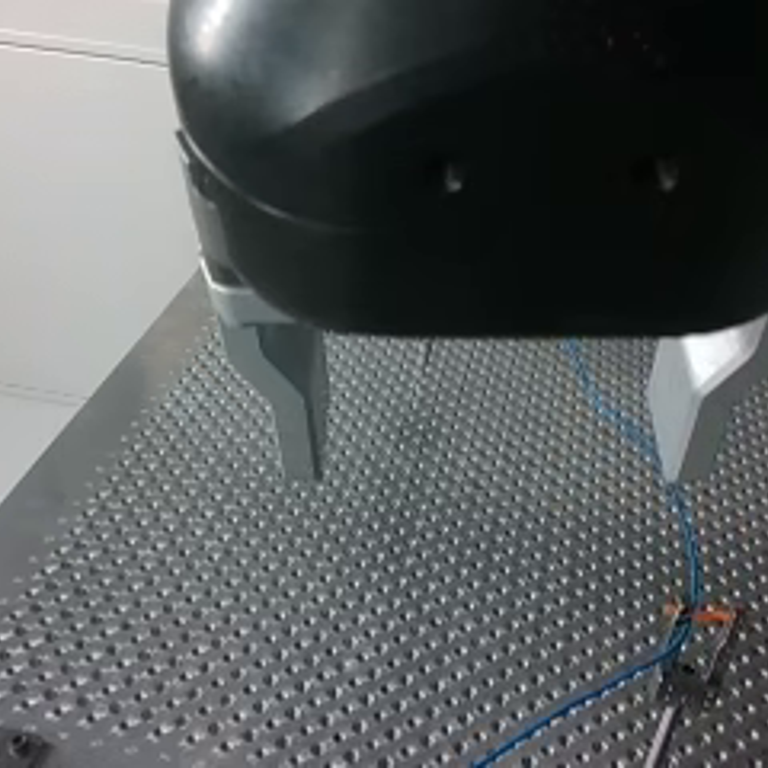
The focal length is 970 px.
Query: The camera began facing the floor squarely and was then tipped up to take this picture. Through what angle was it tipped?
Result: roughly 56 degrees
